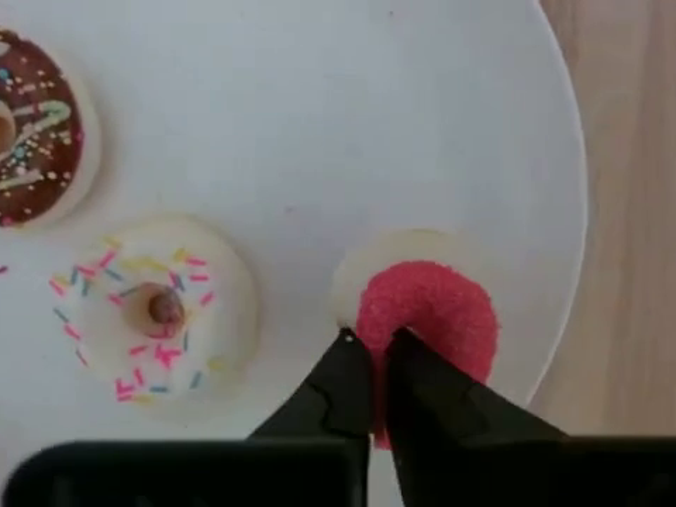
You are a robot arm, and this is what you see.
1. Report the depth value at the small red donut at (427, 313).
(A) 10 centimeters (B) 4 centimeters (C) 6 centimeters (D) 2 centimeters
(A)
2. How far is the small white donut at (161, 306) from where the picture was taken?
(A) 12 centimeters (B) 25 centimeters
(A)
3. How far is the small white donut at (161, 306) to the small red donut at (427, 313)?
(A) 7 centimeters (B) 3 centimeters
(A)
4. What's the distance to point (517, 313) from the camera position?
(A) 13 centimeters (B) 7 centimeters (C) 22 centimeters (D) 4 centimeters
(A)
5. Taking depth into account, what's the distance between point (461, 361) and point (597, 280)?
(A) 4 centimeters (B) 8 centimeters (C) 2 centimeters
(B)
